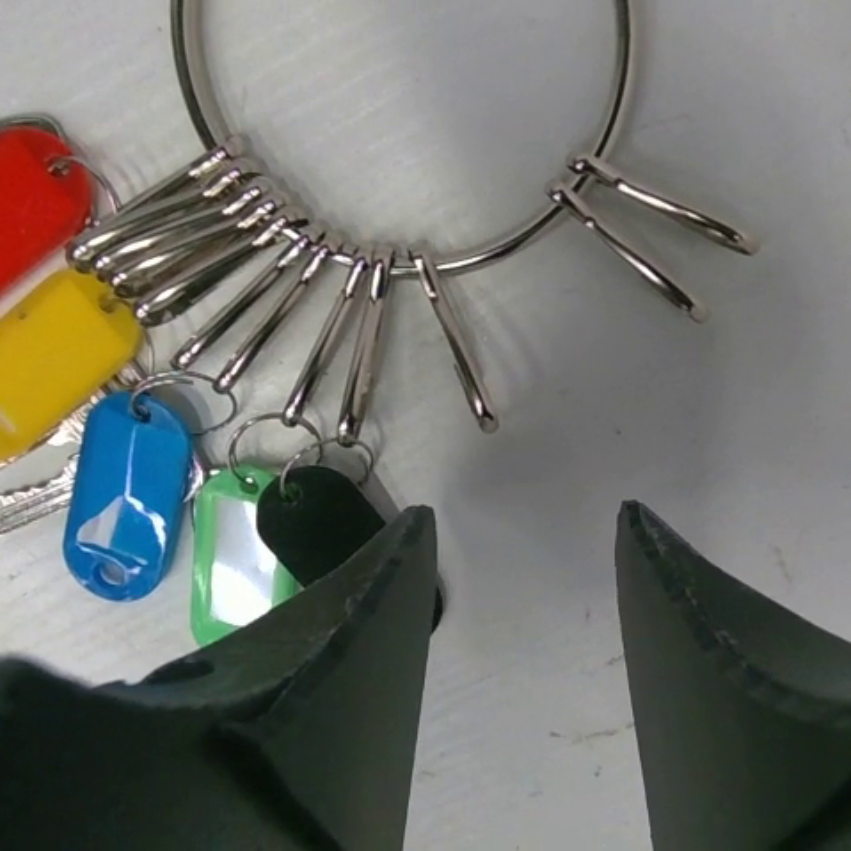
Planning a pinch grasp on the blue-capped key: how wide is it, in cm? 2.2 centimeters
